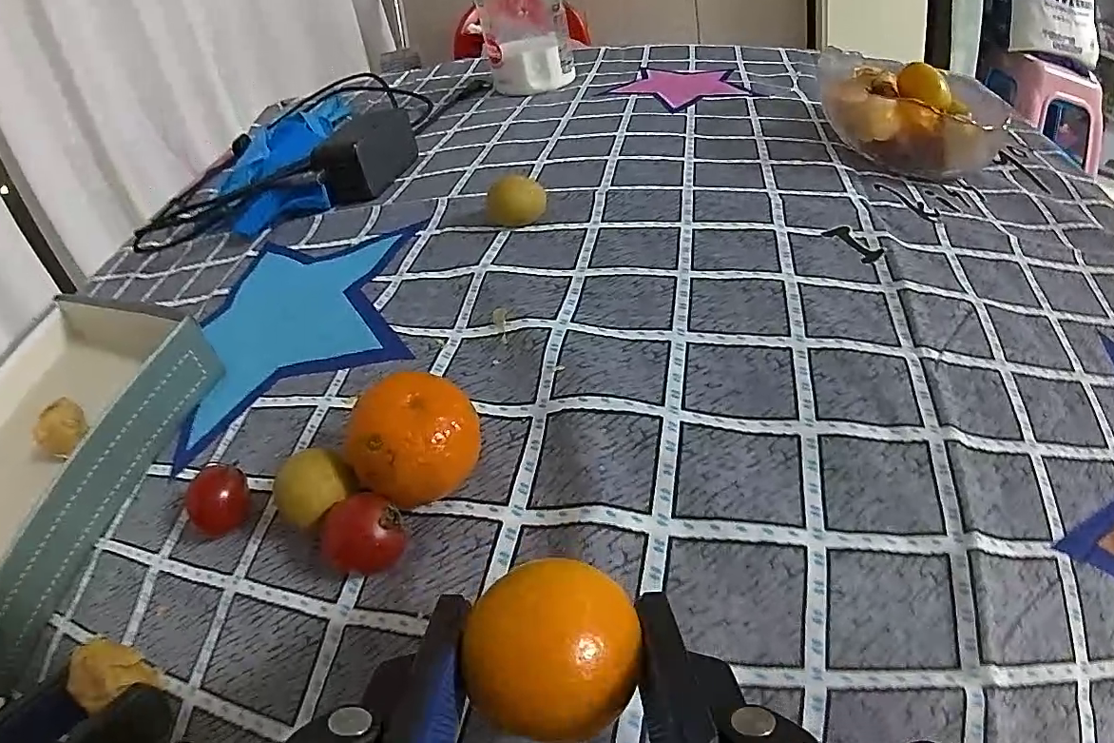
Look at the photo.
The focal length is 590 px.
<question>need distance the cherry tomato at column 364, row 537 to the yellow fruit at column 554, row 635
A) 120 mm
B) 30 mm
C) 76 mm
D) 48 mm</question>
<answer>C</answer>
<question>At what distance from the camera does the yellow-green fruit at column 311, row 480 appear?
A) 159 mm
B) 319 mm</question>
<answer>A</answer>
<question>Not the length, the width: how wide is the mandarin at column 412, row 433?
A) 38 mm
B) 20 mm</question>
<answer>A</answer>
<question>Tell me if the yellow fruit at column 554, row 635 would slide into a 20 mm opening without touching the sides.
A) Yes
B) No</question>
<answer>B</answer>
